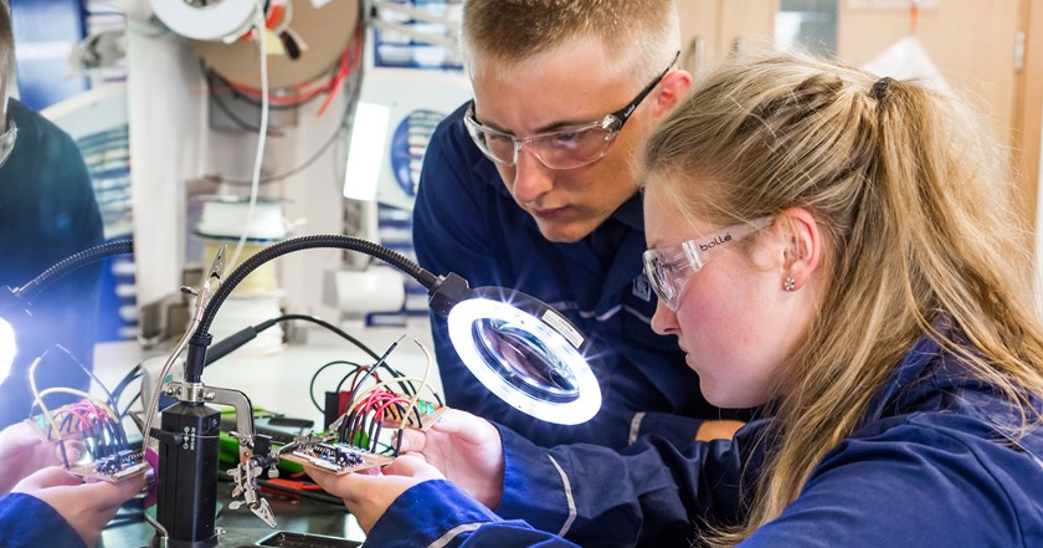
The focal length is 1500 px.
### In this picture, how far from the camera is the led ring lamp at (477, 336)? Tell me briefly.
Depth: 0.978 metres.

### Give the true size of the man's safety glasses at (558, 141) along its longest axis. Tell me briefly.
Maybe 0.172 metres.

